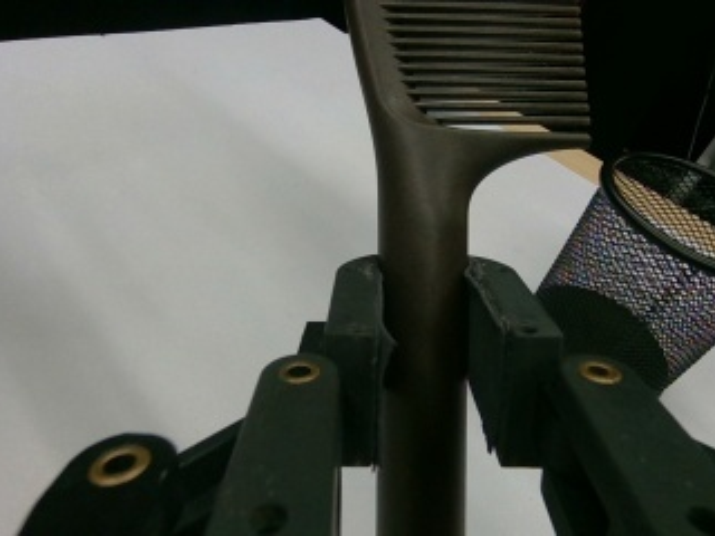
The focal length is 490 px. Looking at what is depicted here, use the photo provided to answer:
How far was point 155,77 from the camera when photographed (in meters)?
0.391

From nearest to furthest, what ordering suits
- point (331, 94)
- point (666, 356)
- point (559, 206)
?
point (666, 356), point (559, 206), point (331, 94)

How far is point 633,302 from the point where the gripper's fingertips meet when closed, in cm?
13.2

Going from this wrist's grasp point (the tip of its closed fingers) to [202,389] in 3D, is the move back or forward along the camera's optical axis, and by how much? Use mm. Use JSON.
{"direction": "forward", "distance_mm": 95}

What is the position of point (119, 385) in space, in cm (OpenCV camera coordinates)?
(-9.7, 4.8, 20.3)

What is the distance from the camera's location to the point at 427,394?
3.16 inches

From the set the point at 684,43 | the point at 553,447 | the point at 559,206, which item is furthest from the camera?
the point at 684,43

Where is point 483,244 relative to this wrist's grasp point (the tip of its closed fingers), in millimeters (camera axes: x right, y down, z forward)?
(68, -22, 203)

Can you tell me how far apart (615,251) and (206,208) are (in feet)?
0.719

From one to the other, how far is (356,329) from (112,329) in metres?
0.190

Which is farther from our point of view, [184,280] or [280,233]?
[280,233]

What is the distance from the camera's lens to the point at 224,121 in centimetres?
36.3

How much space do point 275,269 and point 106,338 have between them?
0.087 m

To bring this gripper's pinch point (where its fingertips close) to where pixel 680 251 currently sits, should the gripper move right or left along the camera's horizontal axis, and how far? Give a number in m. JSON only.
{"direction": "right", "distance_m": 0.105}

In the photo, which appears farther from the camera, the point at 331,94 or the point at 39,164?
the point at 331,94

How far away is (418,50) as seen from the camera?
84mm

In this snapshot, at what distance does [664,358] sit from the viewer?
0.687 ft

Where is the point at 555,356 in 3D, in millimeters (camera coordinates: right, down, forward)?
(26, 12, 64)

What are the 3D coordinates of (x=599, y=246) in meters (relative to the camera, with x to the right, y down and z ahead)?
(0.105, -0.009, 0.205)

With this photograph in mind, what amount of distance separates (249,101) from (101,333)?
23.9 cm

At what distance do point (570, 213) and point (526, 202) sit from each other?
3.6cm

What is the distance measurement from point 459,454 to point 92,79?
1.308ft

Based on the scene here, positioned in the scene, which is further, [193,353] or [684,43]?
[684,43]

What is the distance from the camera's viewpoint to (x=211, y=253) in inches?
10.46

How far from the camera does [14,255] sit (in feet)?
0.790

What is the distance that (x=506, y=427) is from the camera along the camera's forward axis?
2.61 inches

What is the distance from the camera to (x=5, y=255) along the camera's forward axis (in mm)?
240
